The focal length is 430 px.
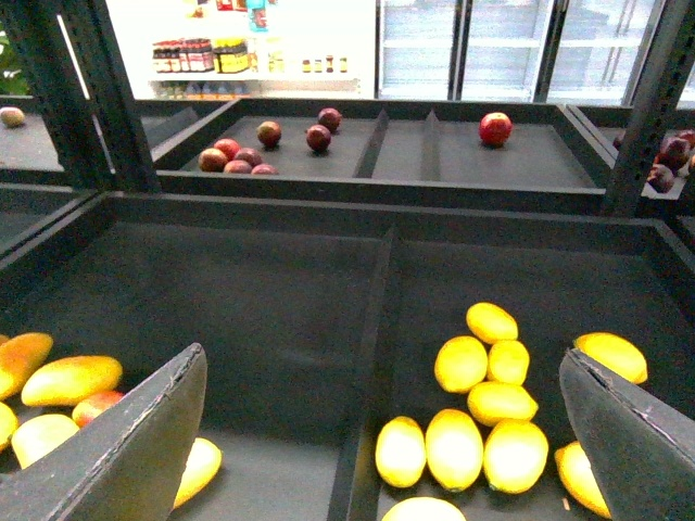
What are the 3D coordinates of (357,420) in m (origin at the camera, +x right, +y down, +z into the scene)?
(0.011, 0.183, 0.510)

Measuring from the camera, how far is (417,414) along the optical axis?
55.9 centimetres

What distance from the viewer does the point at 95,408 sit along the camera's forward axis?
0.52m

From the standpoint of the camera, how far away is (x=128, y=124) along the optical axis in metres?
0.93

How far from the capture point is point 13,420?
541mm

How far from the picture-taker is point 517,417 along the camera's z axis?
0.52 meters

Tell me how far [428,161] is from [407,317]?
0.64 metres

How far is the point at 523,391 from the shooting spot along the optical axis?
0.55 meters

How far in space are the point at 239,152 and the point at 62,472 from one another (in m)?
1.19

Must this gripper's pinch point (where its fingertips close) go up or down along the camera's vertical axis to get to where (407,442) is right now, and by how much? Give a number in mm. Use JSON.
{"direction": "down", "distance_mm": 178}

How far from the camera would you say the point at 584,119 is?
135.2cm

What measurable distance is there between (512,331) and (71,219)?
2.898 feet

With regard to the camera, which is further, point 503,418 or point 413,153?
point 413,153

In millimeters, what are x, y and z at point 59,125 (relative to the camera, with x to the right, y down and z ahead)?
(-624, -304, 925)

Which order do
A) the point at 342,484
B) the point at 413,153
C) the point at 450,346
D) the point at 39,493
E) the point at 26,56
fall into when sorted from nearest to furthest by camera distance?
1. the point at 39,493
2. the point at 342,484
3. the point at 450,346
4. the point at 26,56
5. the point at 413,153

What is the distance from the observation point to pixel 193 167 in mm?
1249

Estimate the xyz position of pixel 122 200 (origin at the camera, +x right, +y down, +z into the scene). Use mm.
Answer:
(-520, -151, 988)

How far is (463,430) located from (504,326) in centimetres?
20.8

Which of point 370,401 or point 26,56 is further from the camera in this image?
point 26,56

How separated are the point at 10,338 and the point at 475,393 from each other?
0.73 meters

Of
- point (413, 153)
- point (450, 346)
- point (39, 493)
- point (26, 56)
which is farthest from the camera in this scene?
point (413, 153)

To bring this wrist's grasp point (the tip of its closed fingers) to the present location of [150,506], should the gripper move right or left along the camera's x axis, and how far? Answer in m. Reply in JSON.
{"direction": "left", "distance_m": 0.044}

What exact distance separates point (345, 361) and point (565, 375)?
552mm

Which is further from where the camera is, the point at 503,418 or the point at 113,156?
the point at 113,156

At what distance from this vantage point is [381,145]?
54.17 inches

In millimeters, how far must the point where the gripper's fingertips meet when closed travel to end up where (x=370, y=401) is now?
458

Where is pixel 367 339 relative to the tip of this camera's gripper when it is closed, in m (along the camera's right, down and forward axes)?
(0.020, 0.083, 0.524)
